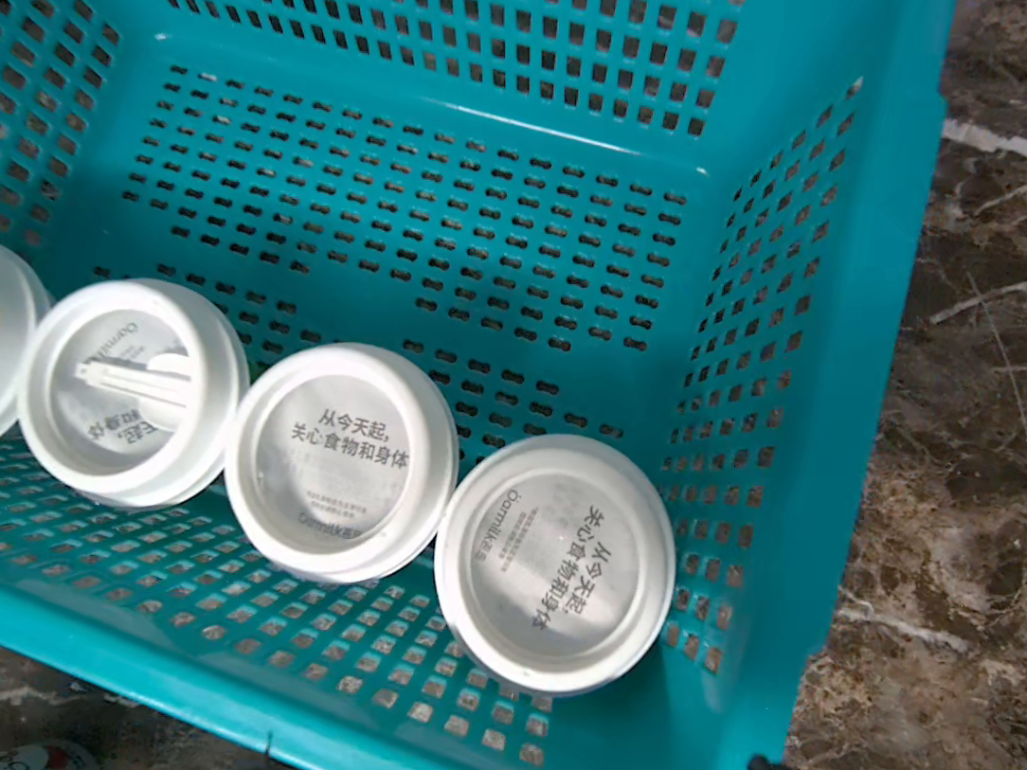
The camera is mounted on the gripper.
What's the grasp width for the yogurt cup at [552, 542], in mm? Approximately 68 millimetres.
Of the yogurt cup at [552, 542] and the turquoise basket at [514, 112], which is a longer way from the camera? The turquoise basket.
